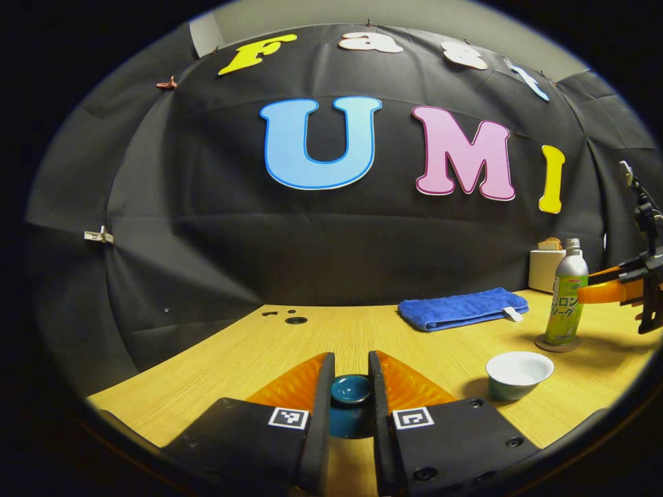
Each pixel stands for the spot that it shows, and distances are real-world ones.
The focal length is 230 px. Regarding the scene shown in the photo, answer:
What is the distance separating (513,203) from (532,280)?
13.74 inches

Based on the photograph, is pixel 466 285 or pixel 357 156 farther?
pixel 466 285

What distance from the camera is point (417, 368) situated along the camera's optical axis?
9.90 inches

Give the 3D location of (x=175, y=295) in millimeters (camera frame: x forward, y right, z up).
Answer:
(536, -482, -157)

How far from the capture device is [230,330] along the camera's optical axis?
41.5cm

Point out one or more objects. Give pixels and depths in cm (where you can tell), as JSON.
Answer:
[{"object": "white teacup", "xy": [519, 373]}, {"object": "dark teal ceramic lid", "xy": [351, 390], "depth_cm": 9.7}]

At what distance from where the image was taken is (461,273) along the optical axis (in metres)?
0.589

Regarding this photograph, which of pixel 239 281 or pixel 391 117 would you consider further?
pixel 239 281

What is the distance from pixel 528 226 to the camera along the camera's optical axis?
0.538 metres

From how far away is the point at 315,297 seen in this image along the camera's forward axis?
623 millimetres

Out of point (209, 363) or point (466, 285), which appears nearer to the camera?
point (209, 363)

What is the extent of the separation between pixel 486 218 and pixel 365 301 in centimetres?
48.0

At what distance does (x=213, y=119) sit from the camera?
48.8 centimetres

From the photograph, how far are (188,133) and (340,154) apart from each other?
506mm

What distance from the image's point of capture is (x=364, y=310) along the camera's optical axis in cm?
60.3

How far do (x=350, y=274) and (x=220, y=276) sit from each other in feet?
1.267

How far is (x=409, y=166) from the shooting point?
20.80 inches

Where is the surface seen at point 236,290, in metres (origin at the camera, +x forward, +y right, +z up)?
(0.611, -0.291, -0.144)
